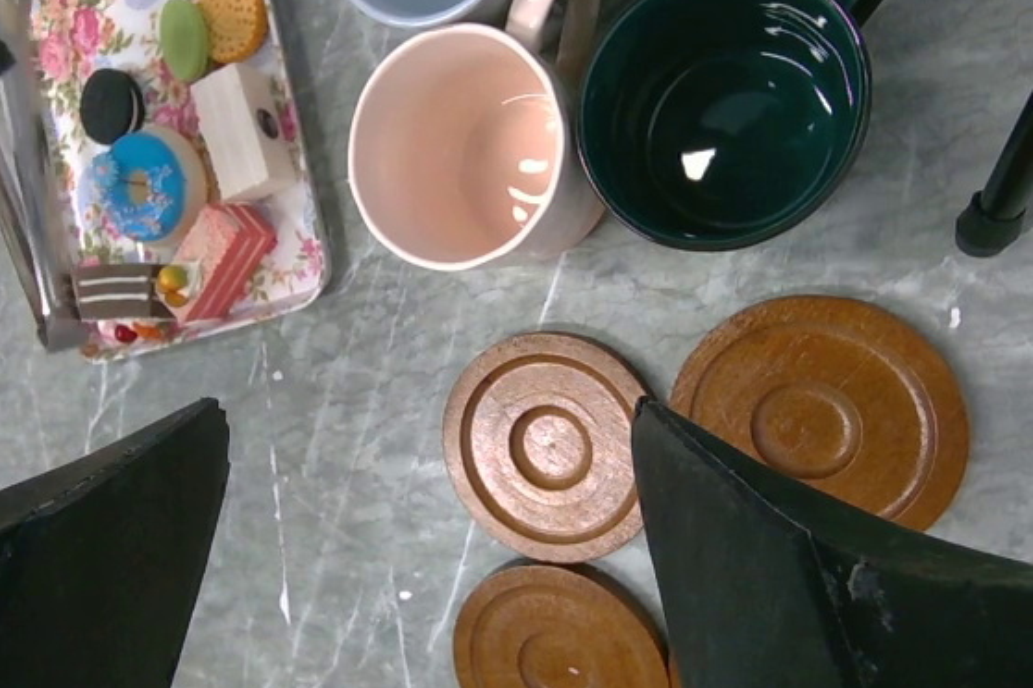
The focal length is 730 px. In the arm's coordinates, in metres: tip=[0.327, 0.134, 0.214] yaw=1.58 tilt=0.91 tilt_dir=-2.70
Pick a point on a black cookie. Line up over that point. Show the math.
Black cookie: at (113, 98)
Spot straight below the gripper: (658, 335)
Offset right in the image: about -0.322 m
Offset up in the image: about 0.134 m
Image right, in the arm's axes = (cos(yaw), sin(yaw)) = (cos(1.58), sin(1.58)) = (-0.009, 1.000)
Image up, in the arm's axes = (-sin(yaw), cos(yaw)) = (-1.000, -0.009)
Move = offset right * image right + offset up * image up = -0.322 * (-0.009, 1.000) + 0.134 * (-1.000, -0.009) = (-0.131, -0.323) m
New position = tip + move = (0.327, 0.134) + (-0.131, -0.323) = (0.196, -0.189) m
Distance to move = sqrt((-0.131)^2 + (-0.323)^2) = 0.349 m
Already lined up (within 0.02 m)? 0.349 >= 0.02, so no
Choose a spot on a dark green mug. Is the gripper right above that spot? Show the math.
Dark green mug: at (726, 98)
Spot straight below the gripper: (658, 335)
Offset right in the image: about 0.028 m
Offset up in the image: about 0.099 m
Image right, in the arm's axes = (cos(yaw), sin(yaw)) = (cos(1.58), sin(1.58)) = (-0.009, 1.000)
Image up, in the arm's axes = (-sin(yaw), cos(yaw)) = (-1.000, -0.009)
Move = offset right * image right + offset up * image up = 0.028 * (-0.009, 1.000) + 0.099 * (-1.000, -0.009) = (-0.099, 0.027) m
New position = tip + move = (0.327, 0.134) + (-0.099, 0.027) = (0.228, 0.161) m
Distance to move = sqrt((-0.099)^2 + 0.027^2) = 0.103 m
Lined up (within 0.02 m)? 0.103 >= 0.02, so no
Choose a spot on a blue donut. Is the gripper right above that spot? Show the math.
Blue donut: at (150, 180)
Spot straight below the gripper: (658, 335)
Offset right in the image: about -0.272 m
Offset up in the image: about 0.081 m
Image right, in the arm's axes = (cos(yaw), sin(yaw)) = (cos(1.58), sin(1.58)) = (-0.009, 1.000)
Image up, in the arm's axes = (-sin(yaw), cos(yaw)) = (-1.000, -0.009)
Move = offset right * image right + offset up * image up = -0.272 * (-0.009, 1.000) + 0.081 * (-1.000, -0.009) = (-0.079, -0.273) m
New position = tip + move = (0.327, 0.134) + (-0.079, -0.273) = (0.248, -0.139) m
Distance to move = sqrt((-0.079)^2 + (-0.273)^2) = 0.284 m
Lined up (within 0.02 m)? 0.284 >= 0.02, so no
